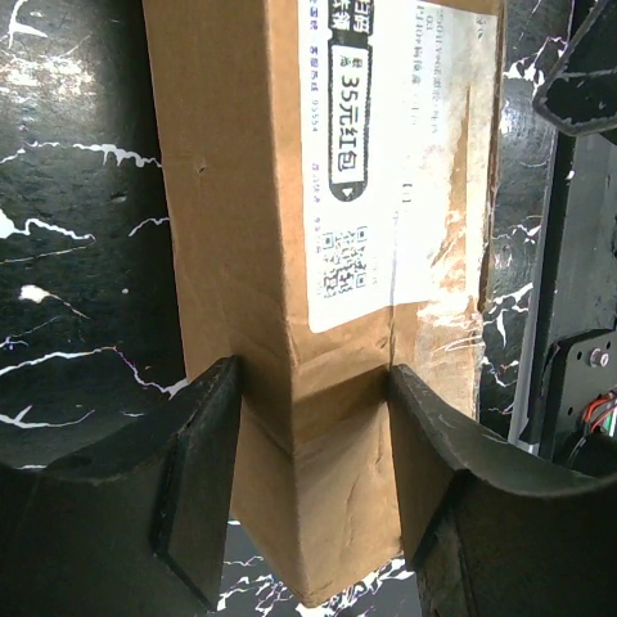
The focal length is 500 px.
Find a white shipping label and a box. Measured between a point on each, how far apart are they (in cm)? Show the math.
White shipping label: at (390, 71), depth ≈ 11.3 cm
Box: at (329, 125), depth ≈ 10.8 cm
Difference across the image ≈ 2.0 cm
Depth difference = 11.3 - 10.8 = 0.5 cm
Straight-line distance = √(difference across the image² + depth difference²) = √(2.0² + 0.5²) = 2.1 cm
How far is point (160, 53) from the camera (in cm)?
13.3
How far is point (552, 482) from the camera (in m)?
0.066
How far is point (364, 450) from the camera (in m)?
0.143
